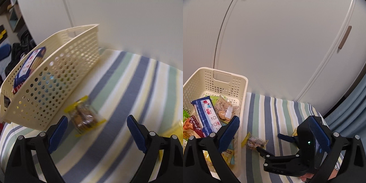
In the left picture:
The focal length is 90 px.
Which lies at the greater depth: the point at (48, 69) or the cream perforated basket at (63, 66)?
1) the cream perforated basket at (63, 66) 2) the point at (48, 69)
1
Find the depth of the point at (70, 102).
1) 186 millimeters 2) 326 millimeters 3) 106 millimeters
1
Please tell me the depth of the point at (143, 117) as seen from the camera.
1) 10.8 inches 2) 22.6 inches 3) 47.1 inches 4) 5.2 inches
4
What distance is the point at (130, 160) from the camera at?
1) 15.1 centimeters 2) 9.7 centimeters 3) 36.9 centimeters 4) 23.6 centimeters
2
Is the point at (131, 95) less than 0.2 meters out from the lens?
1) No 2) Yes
2
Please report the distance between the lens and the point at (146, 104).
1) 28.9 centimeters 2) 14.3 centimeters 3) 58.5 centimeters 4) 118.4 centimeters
2
